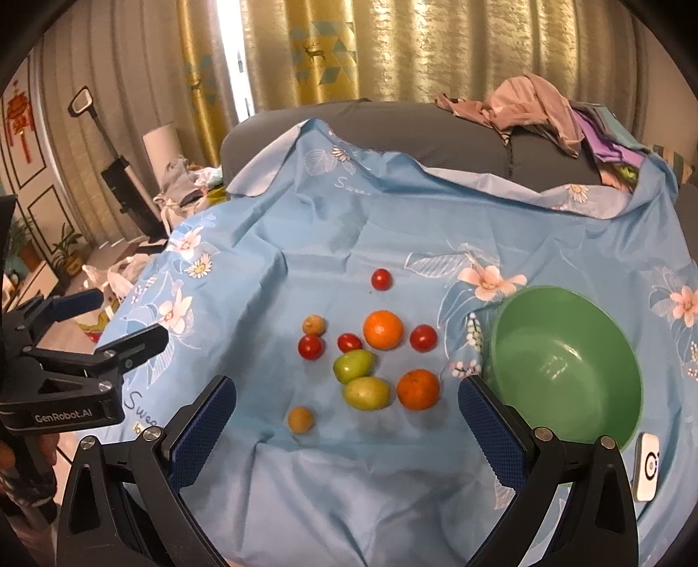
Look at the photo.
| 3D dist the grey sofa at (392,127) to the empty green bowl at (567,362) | 57.2 cm. |
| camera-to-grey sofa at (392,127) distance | 51.9 cm. |
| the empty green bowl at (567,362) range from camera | 24.8 cm. |
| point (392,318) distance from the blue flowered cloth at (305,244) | 19.8 cm. |
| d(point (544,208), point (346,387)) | 57.4 cm. |
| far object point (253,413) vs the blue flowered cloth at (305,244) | The blue flowered cloth at (305,244). |
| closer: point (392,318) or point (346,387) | Point (346,387). |
